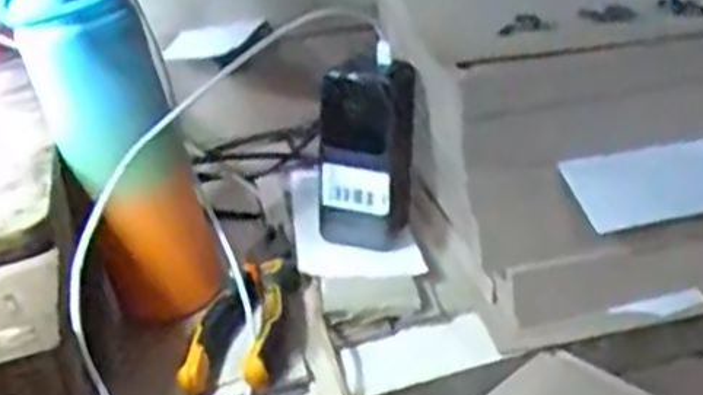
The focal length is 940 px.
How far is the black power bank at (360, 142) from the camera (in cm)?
64.9
